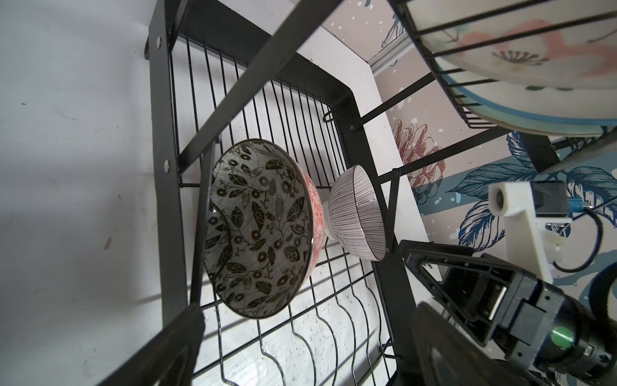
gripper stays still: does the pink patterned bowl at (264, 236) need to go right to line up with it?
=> Yep
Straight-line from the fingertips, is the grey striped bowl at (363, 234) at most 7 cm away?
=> Nope
